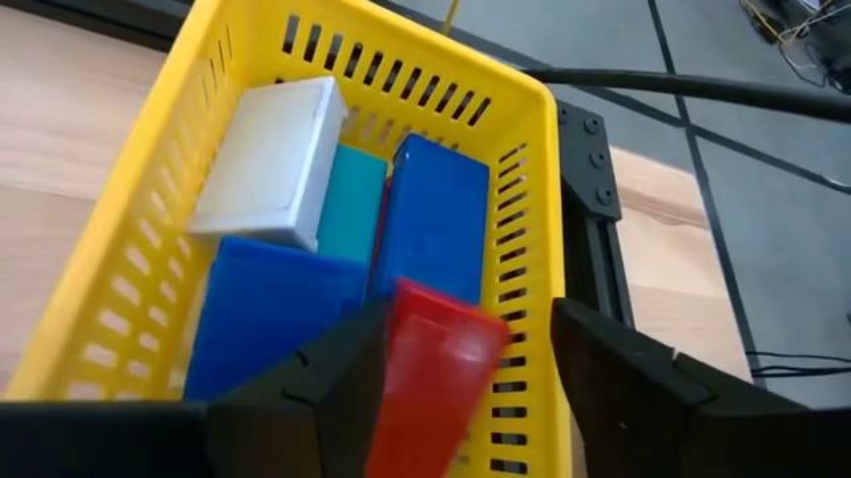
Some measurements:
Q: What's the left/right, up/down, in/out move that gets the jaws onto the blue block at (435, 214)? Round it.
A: left 0 inches / up 1 inch / forward 2 inches
